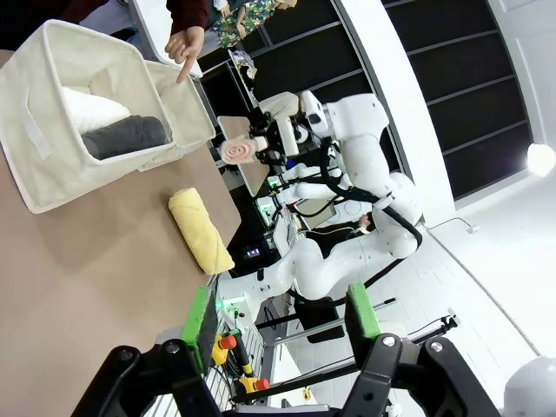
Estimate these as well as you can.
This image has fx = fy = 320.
Question: Find the true width of the yellow towel located at (203, 239). In cm, please. Return JSON.
Answer: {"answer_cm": 7.2}

Question: Give me a length estimate for the yellow towel located at (203, 239). In cm, please. Return JSON.
Answer: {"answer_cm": 21.4}

Question: nearer the camera? the dark grey towel located at (134, 134) or the yellow towel located at (203, 239)
Return JSON.
Answer: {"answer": "dark grey towel"}

